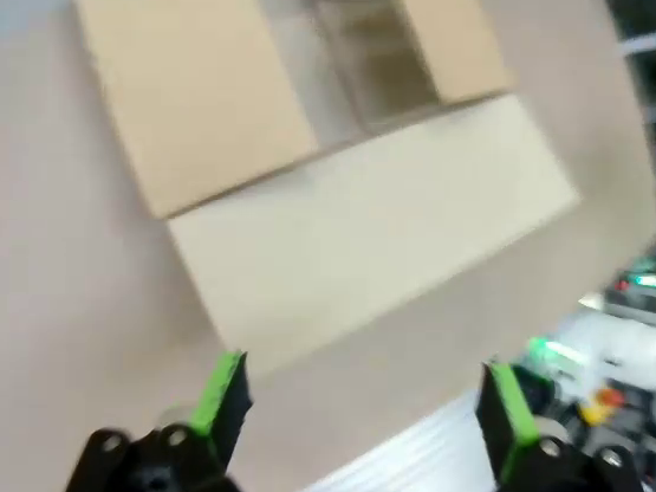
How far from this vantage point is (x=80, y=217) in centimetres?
35.9

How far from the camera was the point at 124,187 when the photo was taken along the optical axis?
372 mm

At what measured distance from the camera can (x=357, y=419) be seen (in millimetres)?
476

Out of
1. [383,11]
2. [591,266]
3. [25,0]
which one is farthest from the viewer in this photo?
[591,266]

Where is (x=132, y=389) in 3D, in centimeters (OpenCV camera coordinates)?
(-19.8, 14.4, 38.7)

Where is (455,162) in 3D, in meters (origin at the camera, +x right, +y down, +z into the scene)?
(0.109, -0.072, 0.354)

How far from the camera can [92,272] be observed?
14.44 inches

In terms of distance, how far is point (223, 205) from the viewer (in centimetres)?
30.0

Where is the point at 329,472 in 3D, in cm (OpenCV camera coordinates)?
(0.1, 27.3, 47.0)

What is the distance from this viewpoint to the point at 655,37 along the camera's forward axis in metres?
1.055

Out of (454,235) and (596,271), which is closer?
(454,235)

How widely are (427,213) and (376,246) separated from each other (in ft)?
0.172

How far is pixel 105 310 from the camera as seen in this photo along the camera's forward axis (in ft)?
1.226

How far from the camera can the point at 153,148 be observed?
279 mm

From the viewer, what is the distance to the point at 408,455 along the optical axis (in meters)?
0.679

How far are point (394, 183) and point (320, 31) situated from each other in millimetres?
207

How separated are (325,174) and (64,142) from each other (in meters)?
0.253

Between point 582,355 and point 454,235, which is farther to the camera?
point 582,355

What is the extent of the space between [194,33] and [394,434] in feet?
1.575

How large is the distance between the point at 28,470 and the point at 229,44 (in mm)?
479

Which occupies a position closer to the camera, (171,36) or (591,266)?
(171,36)

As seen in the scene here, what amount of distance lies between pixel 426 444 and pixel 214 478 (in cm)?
70.6

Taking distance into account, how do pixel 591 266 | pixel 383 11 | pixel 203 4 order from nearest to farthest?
1. pixel 203 4
2. pixel 383 11
3. pixel 591 266
